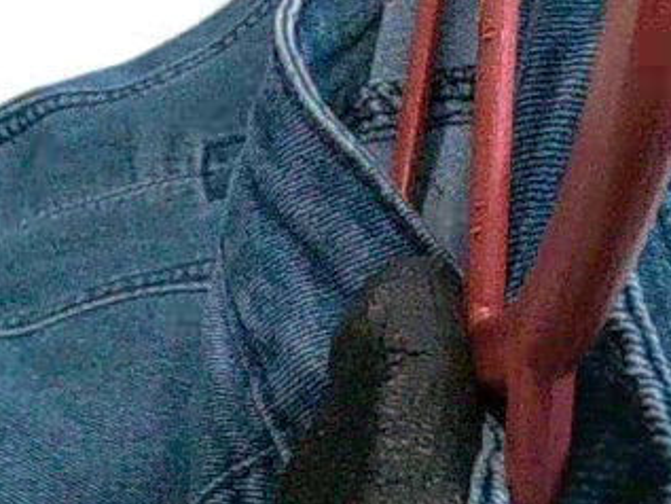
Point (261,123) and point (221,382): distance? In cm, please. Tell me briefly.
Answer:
My estimate is 3.8 centimeters.
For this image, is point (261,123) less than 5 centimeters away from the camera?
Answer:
no
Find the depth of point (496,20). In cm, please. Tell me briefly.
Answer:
9.6 centimeters, roughly.
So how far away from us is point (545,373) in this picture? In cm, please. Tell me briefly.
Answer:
Approximately 6.2 centimeters.
